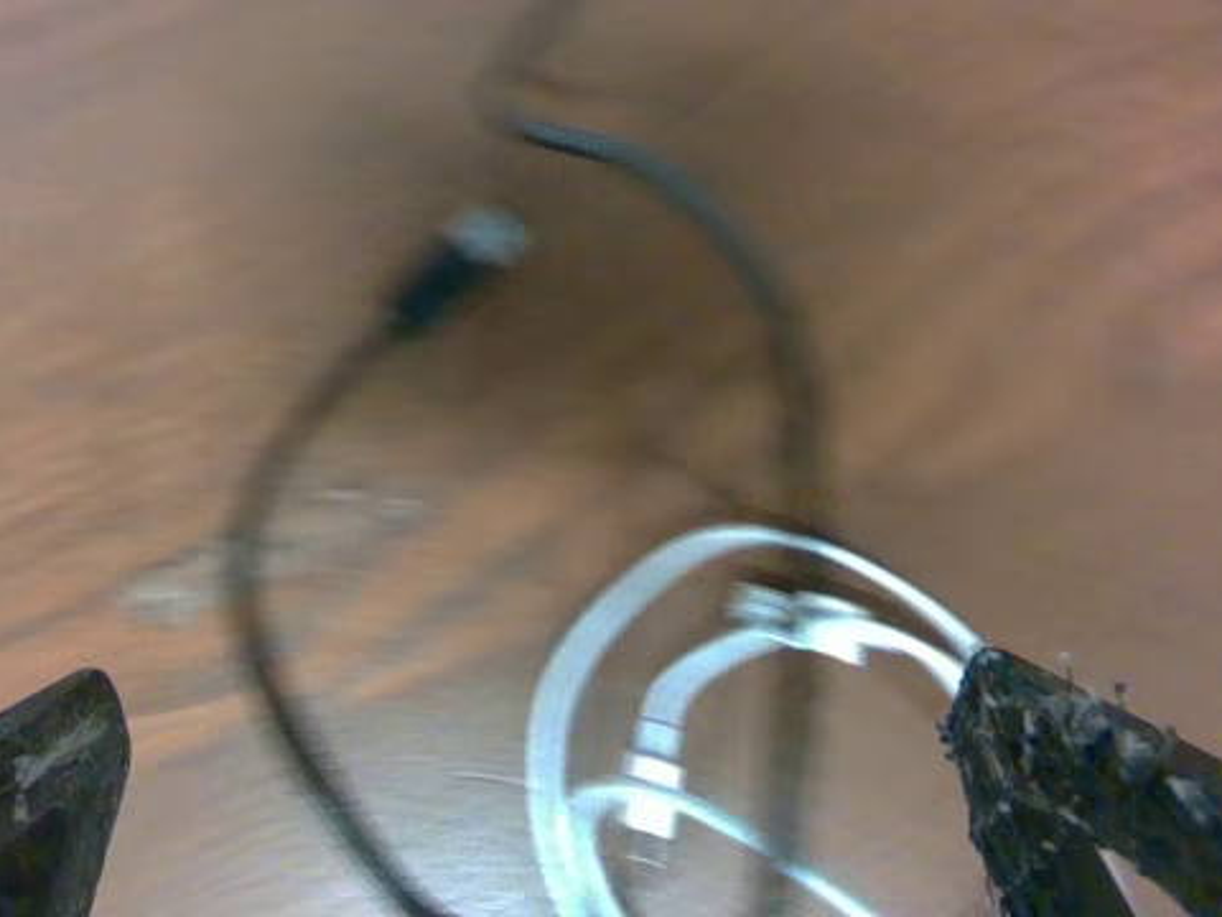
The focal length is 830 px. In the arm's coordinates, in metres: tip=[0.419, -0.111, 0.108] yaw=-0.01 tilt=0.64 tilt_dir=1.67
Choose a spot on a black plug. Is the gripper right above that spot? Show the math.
Black plug: at (482, 243)
Going straight down, the gripper lands at: (557, 689)
Offset right in the image ≈ -0.019 m
Offset up in the image ≈ 0.119 m
Image right, in the arm's axes = (cos(yaw), sin(yaw)) = (cos(-0.01), sin(-0.01)) = (1.000, -0.010)
Image up, in the arm's axes = (-sin(yaw), cos(yaw)) = (0.010, 1.000)
Move = offset right · image right + offset up · image up = -0.019 · (1.000, -0.010) + 0.119 · (0.010, 1.000) = (-0.018, 0.119) m
Goal = tip + move = (0.419, -0.111) + (-0.018, 0.119) = (0.401, 0.008) m
Distance to move = √((-0.018)² + 0.119²) = 0.120 m
Lined up (within 0.02 m)? 0.120 ≥ 0.02, so no
